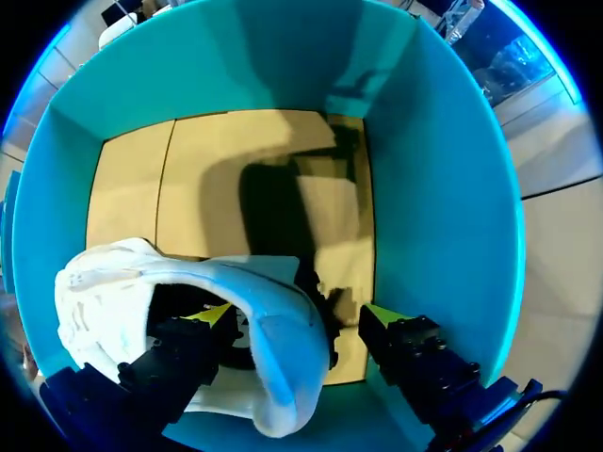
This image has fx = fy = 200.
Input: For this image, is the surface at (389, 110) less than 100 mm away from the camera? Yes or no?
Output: no
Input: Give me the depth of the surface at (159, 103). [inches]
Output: around 5.5 in
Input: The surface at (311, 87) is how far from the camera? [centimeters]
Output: around 14.9 cm
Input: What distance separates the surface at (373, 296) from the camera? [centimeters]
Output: around 17.0 cm
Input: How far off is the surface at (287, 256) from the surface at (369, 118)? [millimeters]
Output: around 160 mm
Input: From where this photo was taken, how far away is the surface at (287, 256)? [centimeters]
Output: around 16.4 cm
